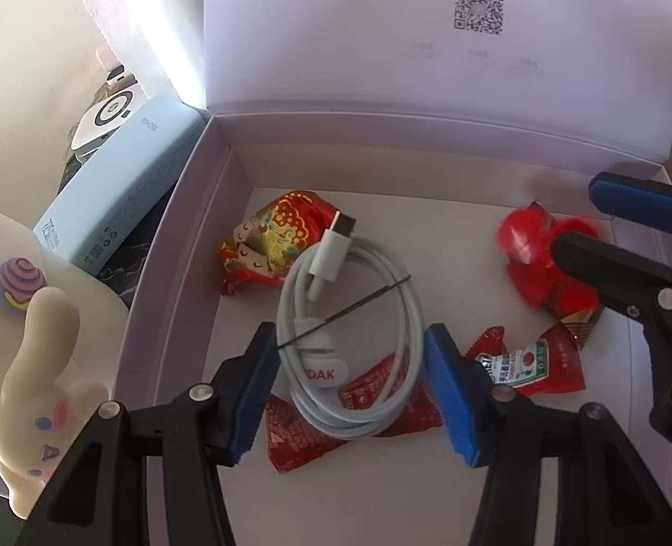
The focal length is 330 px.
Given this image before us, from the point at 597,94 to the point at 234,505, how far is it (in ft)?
0.78

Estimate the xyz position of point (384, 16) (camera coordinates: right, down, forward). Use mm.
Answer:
(17, -92, 92)

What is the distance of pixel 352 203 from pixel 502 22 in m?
0.11

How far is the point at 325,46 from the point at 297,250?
0.264 feet

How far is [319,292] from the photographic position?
0.387ft

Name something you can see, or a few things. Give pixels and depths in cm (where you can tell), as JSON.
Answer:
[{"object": "ketchup sachet", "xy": [521, 364], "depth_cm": 11.1}, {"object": "open box", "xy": [172, 271], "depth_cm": 11.6}, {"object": "coiled white cable", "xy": [349, 324]}, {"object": "raised lid", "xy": [419, 29], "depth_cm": 9.3}]

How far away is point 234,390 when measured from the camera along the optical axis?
0.261 feet

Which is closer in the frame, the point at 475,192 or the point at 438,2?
the point at 438,2

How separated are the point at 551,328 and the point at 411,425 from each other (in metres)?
0.07

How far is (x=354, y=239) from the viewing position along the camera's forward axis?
12.5cm

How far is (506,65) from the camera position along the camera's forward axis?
0.09m

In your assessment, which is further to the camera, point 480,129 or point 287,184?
point 287,184

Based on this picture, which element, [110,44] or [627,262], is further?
[110,44]

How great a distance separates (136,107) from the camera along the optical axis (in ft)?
0.66

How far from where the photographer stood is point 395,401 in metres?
0.10

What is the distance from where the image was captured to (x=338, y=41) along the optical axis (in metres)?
0.10

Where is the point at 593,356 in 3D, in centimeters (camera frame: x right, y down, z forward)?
(12.4, 4.5, 12.1)

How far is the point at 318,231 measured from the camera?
127mm
